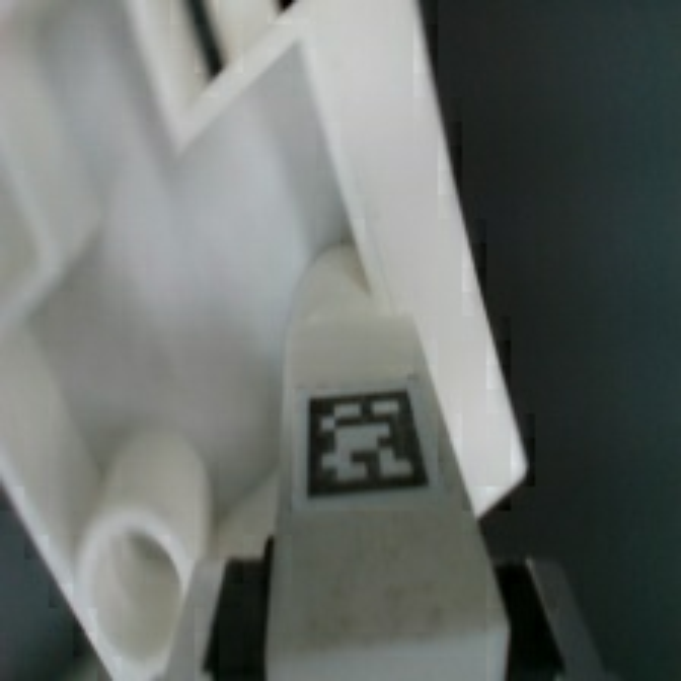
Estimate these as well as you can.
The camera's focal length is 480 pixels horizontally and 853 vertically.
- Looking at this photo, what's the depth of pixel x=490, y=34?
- Approx. 138 millimeters
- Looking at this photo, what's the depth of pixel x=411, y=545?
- Approx. 69 millimeters
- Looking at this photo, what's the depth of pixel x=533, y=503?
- Approx. 174 millimeters
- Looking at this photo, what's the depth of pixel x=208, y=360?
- Approx. 152 millimeters
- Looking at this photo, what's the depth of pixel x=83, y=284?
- Approx. 145 millimeters
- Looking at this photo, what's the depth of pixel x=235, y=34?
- Approx. 117 millimeters
